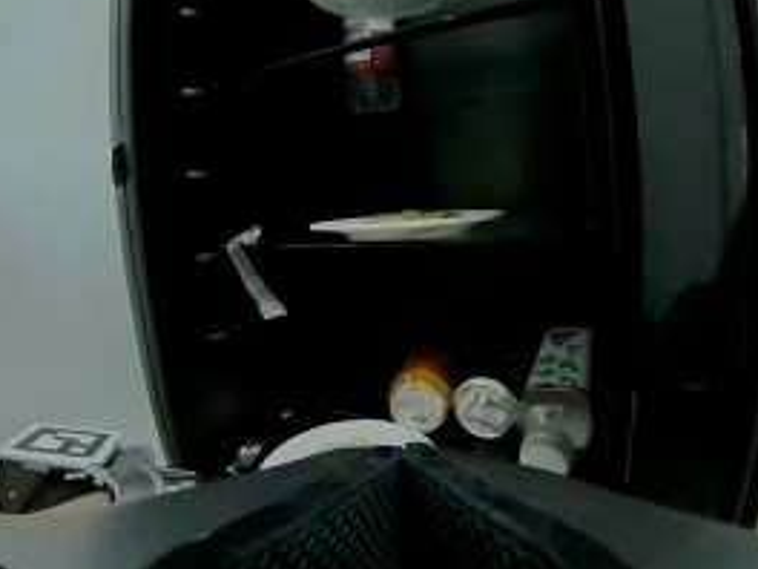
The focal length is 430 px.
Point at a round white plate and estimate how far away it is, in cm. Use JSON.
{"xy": [366, 228], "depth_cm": 28.8}
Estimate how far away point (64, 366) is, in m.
0.481
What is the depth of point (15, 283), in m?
0.434
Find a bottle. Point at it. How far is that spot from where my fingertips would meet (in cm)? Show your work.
Where the fingertips would meet: at (377, 439), depth ≈ 10.7 cm
Bottle: at (423, 386), depth ≈ 39.1 cm
Forward = object depth - fingertip depth = 39.1 - 10.7 = 28.4 cm
Right of the fingertips ≈ 2.5 cm
Down from the fingertips ≈ 8.8 cm
Total distance = √(forward² + right² + down²) = √(28.4² + 2.5² + 8.8²) = 29.8 cm
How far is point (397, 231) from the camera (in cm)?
27.7
